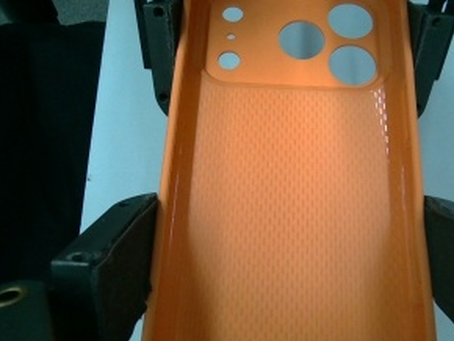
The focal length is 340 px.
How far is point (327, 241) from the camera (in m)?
0.086
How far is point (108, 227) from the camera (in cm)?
6.8
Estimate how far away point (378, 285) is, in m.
0.083
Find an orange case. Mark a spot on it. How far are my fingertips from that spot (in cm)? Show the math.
Where the fingertips would meet: pixel (280, 207), depth: about 11.2 cm
Orange case: pixel (291, 294), depth: about 8.3 cm
Ahead = object depth - fingertip depth = 8.3 - 11.2 = -2.9 cm
Right of the fingertips: about 0.1 cm
Down from the fingertips: about 2.0 cm
Distance = sqrt(ahead^2 + right^2 + down^2) = sqrt((-2.9)^2 + 0.1^2 + 2.0^2) = 3.5 cm
